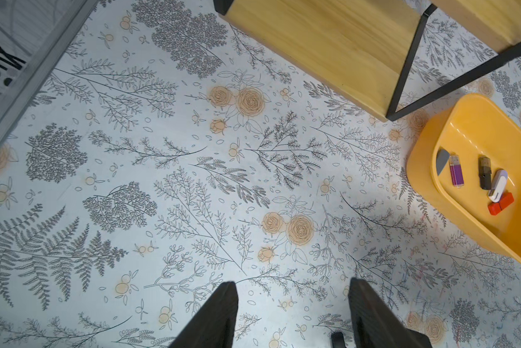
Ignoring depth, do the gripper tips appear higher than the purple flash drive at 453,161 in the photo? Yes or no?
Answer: No.
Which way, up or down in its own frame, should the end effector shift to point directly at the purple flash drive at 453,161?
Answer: Down.
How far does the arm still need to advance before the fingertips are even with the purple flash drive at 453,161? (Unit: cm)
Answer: 25.7 centimeters.
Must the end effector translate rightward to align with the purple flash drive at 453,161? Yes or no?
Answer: Yes.
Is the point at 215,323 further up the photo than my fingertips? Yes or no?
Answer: No.
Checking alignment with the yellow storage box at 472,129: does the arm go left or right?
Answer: Right.
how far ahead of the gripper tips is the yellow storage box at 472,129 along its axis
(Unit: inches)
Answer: 10.9 inches.
